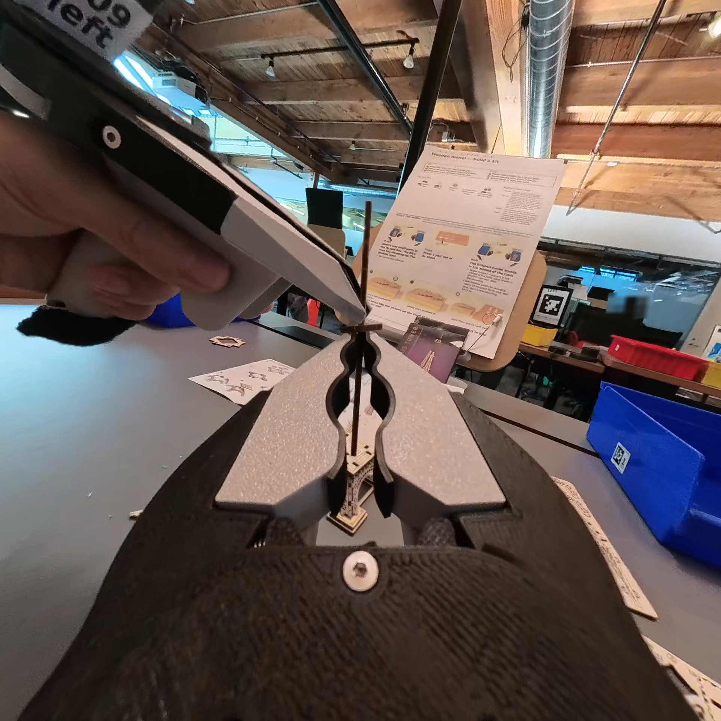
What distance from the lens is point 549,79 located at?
248.7 centimetres

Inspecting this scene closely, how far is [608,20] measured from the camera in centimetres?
227.6

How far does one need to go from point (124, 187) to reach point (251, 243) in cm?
5.1

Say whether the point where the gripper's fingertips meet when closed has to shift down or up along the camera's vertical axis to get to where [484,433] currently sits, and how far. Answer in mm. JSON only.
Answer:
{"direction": "down", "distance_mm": 34}

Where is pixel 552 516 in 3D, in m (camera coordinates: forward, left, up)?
(0.062, -0.039, -0.032)

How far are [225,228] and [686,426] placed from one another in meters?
0.703

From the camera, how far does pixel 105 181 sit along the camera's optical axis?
0.355 ft

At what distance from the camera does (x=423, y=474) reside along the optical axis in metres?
0.069

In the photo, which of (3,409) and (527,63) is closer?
(3,409)

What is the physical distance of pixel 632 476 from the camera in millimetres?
375

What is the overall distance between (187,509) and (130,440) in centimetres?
27.9

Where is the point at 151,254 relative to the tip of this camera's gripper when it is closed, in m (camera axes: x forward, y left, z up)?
(-0.038, 0.079, 0.026)

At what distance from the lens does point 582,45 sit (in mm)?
3015

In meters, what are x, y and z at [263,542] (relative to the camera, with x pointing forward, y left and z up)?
(0.059, 0.019, -0.035)

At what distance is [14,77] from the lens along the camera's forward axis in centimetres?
9.5

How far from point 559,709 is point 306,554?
3.8cm

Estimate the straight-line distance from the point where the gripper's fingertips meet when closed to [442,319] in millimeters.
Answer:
402

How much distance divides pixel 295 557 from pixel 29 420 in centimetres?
36.1

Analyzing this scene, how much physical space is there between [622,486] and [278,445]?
1.640ft

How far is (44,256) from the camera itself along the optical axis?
0.438 ft

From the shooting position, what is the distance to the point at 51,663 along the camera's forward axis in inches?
5.26

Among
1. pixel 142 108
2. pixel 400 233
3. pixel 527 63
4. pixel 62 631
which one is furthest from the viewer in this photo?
pixel 527 63

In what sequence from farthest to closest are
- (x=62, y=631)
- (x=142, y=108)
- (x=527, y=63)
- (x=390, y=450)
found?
1. (x=527, y=63)
2. (x=62, y=631)
3. (x=142, y=108)
4. (x=390, y=450)

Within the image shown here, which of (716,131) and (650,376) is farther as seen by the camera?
(716,131)

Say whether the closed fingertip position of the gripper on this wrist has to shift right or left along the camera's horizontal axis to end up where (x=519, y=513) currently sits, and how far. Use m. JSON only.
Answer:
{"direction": "right", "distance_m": 0.033}

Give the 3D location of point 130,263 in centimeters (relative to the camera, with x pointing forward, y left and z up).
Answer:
(13.7, 10.4, 4.4)

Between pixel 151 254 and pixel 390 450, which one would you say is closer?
pixel 390 450
